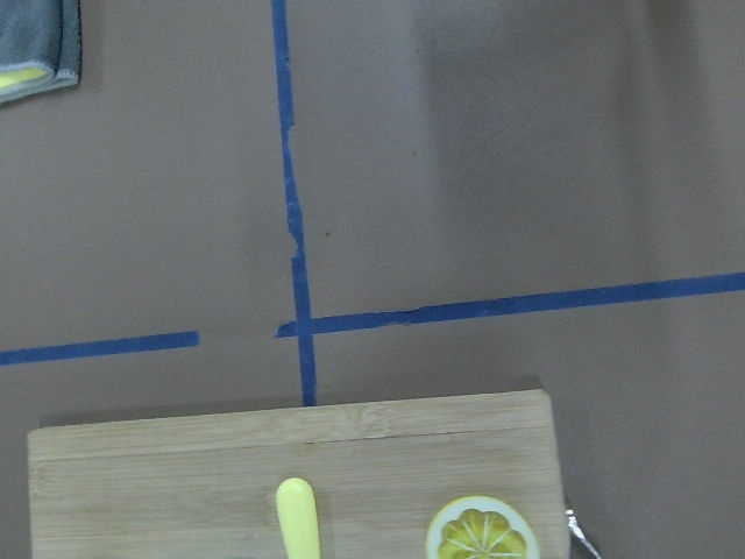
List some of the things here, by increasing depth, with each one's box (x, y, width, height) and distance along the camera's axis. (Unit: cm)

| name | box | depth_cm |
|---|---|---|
| lemon slice | [426, 496, 114, 63] | 28.9 |
| metal utensil | [566, 502, 36, 57] | 29.3 |
| yellow handle | [276, 477, 44, 82] | 30.9 |
| wooden cutting board | [29, 390, 540, 169] | 32.8 |
| gray cloth | [0, 0, 81, 104] | 37.3 |

